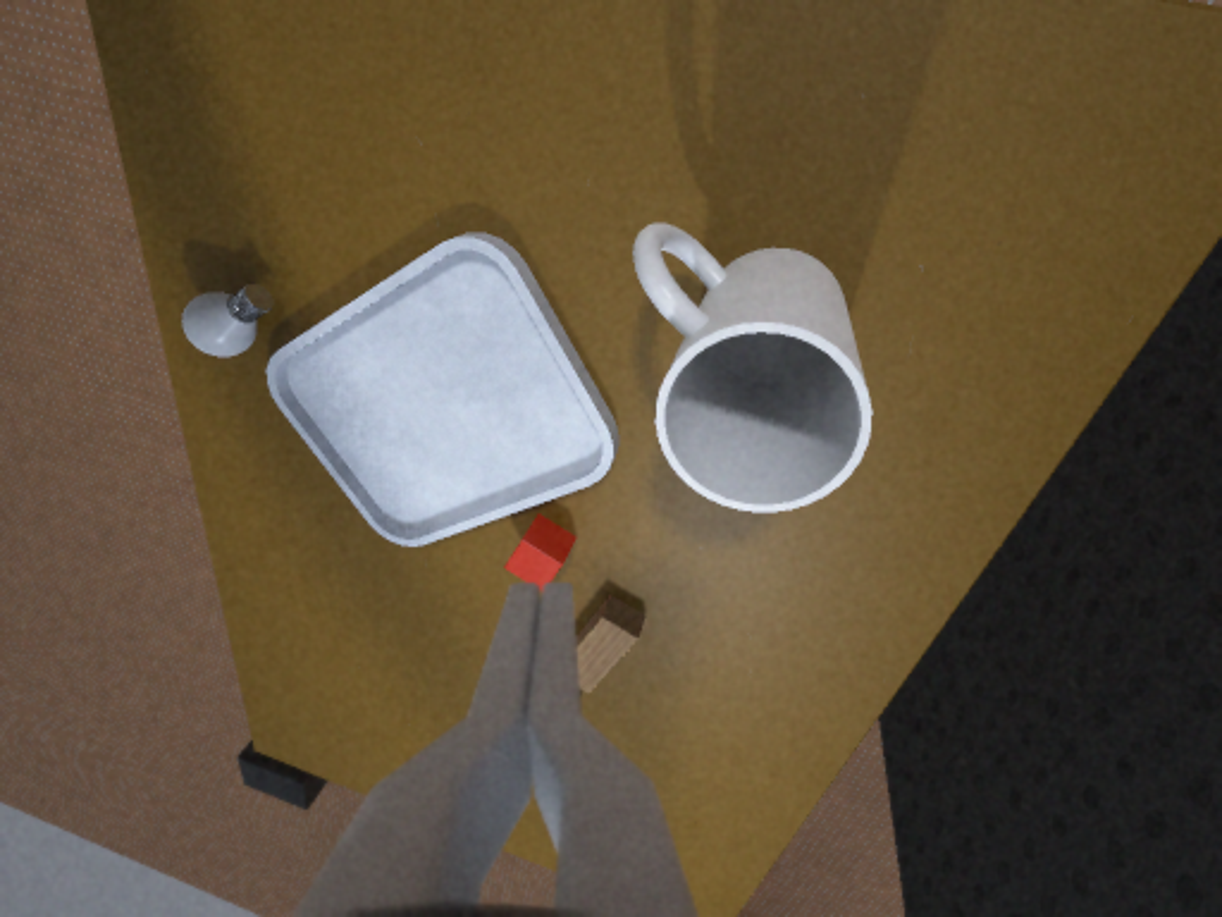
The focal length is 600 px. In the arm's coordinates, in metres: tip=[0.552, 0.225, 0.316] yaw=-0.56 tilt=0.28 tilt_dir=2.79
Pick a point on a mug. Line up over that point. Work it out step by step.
Mug: pixel (757, 388)
Spot straight below the gripper: (712, 280)
Error right in the picture ≈ 0.026 m
Error up in the picture ≈ -0.047 m
Picture right, in the arm's axes = (cos(yaw), sin(yaw)) = (cos(-0.56), sin(-0.56)) = (0.847, -0.531)
Picture up, in the arm's axes = (-sin(yaw), cos(yaw)) = (0.531, 0.847)
Move = error right · picture right + error up · picture up = 0.026 · (0.847, -0.531) + (-0.047) · (0.531, 0.847) = (-0.003, -0.054) m
New position = tip + move = (0.552, 0.225) + (-0.003, -0.054) = (0.549, 0.171) m
Length of the move = √((-0.003)² + (-0.054)²) = 0.054 m
Lined up to begin with (within 0.02 m)? 0.054 ≥ 0.02, so no
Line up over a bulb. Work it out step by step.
Bulb: pixel (225, 318)
Spot straight below the gripper: (712, 280)
Error right in the picture ≈ -0.263 m
Error up in the picture ≈ -0.026 m
Picture right, in the arm's axes = (cos(yaw), sin(yaw)) = (cos(-0.56), sin(-0.56)) = (0.847, -0.531)
Picture up, in the arm's axes = (-sin(yaw), cos(yaw)) = (0.531, 0.847)
Move = error right · picture right + error up · picture up = -0.263 · (0.847, -0.531) + (-0.026) · (0.531, 0.847) = (-0.237, 0.118) m
New position = tip + move = (0.552, 0.225) + (-0.237, 0.118) = (0.315, 0.343) m
Length of the move = √((-0.237)² + 0.118²) = 0.265 m
Lined up to begin with (within 0.02 m)? 0.265 ≥ 0.02, so no
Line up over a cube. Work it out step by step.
Cube: pixel (540, 552)
Spot straight below the gripper: (712, 280)
Error right in the picture ≈ -0.088 m
Error up in the picture ≈ -0.157 m
Picture right, in the arm's axes = (cos(yaw), sin(yaw)) = (cos(-0.56), sin(-0.56)) = (0.847, -0.531)
Picture up, in the arm's axes = (-sin(yaw), cos(yaw)) = (0.531, 0.847)
Move = error right · picture right + error up · picture up = -0.088 · (0.847, -0.531) + (-0.157) · (0.531, 0.847) = (-0.158, -0.086) m
New position = tip + move = (0.552, 0.225) + (-0.158, -0.086) = (0.394, 0.139) m
Length of the move = √((-0.158)² + (-0.086)²) = 0.180 m
Lined up to begin with (within 0.02 m)? 0.180 ≥ 0.02, so no
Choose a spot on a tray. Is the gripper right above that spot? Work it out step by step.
Tray: pixel (447, 395)
Spot straight below the gripper: (712, 280)
Error right in the picture ≈ -0.149 m
Error up in the picture ≈ -0.072 m
Picture right, in the arm's axes = (cos(yaw), sin(yaw)) = (cos(-0.56), sin(-0.56)) = (0.847, -0.531)
Picture up, in the arm's axes = (-sin(yaw), cos(yaw)) = (0.531, 0.847)
Move = error right · picture right + error up · picture up = -0.149 · (0.847, -0.531) + (-0.072) · (0.531, 0.847) = (-0.164, 0.018) m
New position = tip + move = (0.552, 0.225) + (-0.164, 0.018) = (0.388, 0.243) m
Length of the move = √((-0.164)² + 0.018²) = 0.165 m
Lined up (within 0.02 m)? 0.165 ≥ 0.02, so no
